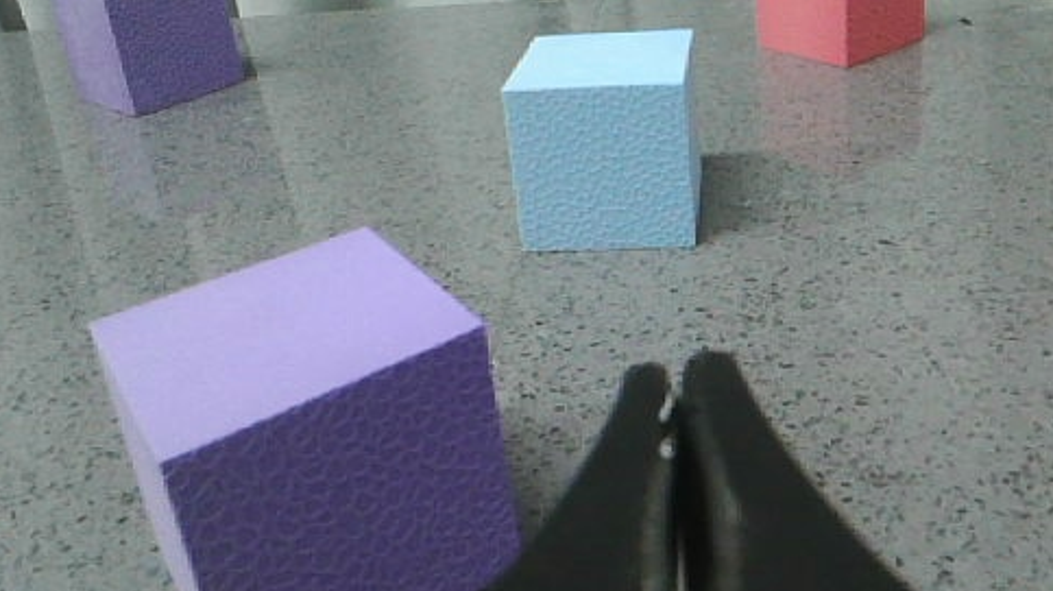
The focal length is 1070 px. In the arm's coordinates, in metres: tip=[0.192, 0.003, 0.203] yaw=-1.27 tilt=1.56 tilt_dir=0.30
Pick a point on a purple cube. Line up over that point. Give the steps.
Purple cube: at (310, 459)
Spot straight below the gripper: below the picture
Gap right in the picture ~ -0.074 m
Gap up in the picture ~ 0.066 m
Picture right, in the arm's axes = (cos(yaw), sin(yaw)) = (cos(-1.27), sin(-1.27)) = (0.296, -0.955)
Picture up, in the arm's axes = (-sin(yaw), cos(yaw)) = (0.955, 0.296)
Move = gap right * picture right + gap up * picture up = -0.074 * (0.296, -0.955) + 0.066 * (0.955, 0.296) = (0.041, 0.090) m
New position = tip + move = (0.192, 0.003) + (0.041, 0.090) = (0.233, 0.093) m
Length of the move = sqrt(0.041**2 + 0.090**2) = 0.099 m
Lined up before moving (within 0.02 m)? 0.099 >= 0.02, so no
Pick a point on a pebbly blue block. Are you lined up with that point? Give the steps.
Pebbly blue block: at (607, 140)
Spot straight below the gripper: below the picture
Gap right in the picture ~ -0.030 m
Gap up in the picture ~ 0.232 m
Picture right, in the arm's axes = (cos(yaw), sin(yaw)) = (cos(-1.27), sin(-1.27)) = (0.296, -0.955)
Picture up, in the arm's axes = (-sin(yaw), cos(yaw)) = (0.955, 0.296)
Move = gap right * picture right + gap up * picture up = -0.030 * (0.296, -0.955) + 0.232 * (0.955, 0.296) = (0.213, 0.097) m
New position = tip + move = (0.192, 0.003) + (0.213, 0.097) = (0.405, 0.100) m
Length of the move = sqrt(0.213**2 + 0.097**2) = 0.234 m
Lined up (within 0.02 m)? 0.234 >= 0.02, so no
